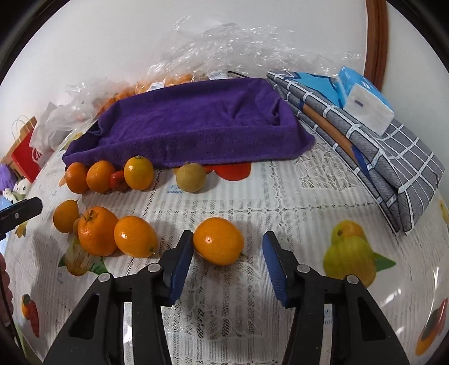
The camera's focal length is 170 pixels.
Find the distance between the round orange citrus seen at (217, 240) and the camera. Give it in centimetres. The camera is 10 centimetres from the round orange citrus seen at (217, 240).
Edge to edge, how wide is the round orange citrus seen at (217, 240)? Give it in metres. 0.03 metres, roughly.
